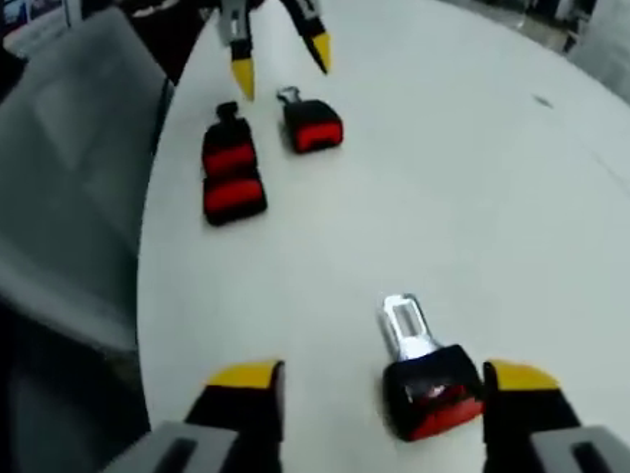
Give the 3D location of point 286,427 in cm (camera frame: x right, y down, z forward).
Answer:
(-2.1, 10.8, 14.9)

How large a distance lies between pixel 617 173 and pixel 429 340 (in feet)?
1.403

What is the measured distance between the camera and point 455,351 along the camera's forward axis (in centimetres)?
14.3

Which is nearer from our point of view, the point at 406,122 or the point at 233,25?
the point at 233,25

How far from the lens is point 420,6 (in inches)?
37.79

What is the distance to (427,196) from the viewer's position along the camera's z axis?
0.251 metres

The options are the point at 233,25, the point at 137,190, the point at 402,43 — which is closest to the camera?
the point at 233,25

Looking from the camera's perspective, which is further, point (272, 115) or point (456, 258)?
point (272, 115)

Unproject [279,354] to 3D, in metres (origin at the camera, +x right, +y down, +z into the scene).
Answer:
(-0.024, 0.072, 0.177)

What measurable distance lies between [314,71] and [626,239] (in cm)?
49.3

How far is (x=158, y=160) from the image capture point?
303mm

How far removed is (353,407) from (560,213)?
26.9 centimetres

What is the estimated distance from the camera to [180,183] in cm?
27.6

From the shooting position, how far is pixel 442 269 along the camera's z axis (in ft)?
0.678

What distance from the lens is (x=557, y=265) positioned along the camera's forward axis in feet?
0.650

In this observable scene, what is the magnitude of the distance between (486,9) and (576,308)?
19.179 ft

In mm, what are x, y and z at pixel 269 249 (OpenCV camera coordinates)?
(-34, 10, 225)

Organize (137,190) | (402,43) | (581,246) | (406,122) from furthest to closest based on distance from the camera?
(402,43) > (406,122) > (137,190) > (581,246)

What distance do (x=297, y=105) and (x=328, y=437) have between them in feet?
0.982

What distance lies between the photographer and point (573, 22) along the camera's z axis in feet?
8.067

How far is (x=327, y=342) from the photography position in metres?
0.180

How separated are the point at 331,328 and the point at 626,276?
29.5 centimetres

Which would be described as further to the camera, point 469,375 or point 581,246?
point 581,246
